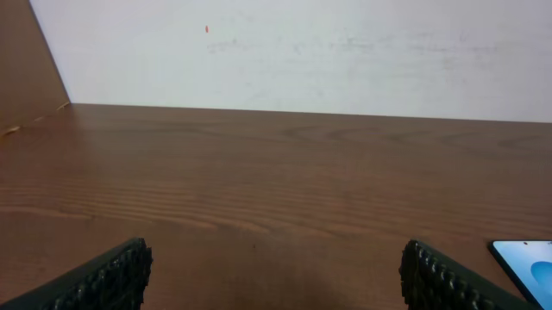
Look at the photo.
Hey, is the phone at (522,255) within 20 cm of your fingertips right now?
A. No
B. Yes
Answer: A
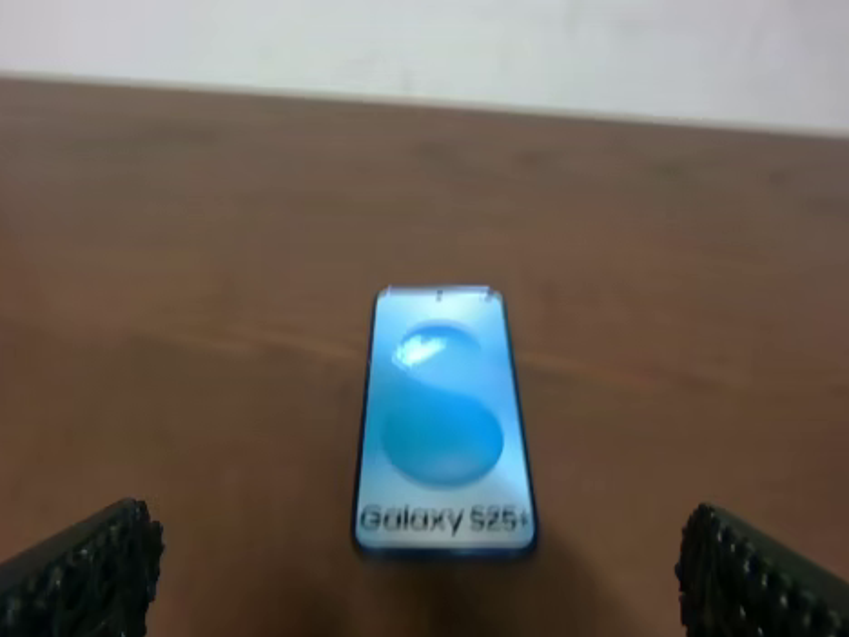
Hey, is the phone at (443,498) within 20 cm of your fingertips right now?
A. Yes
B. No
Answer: A
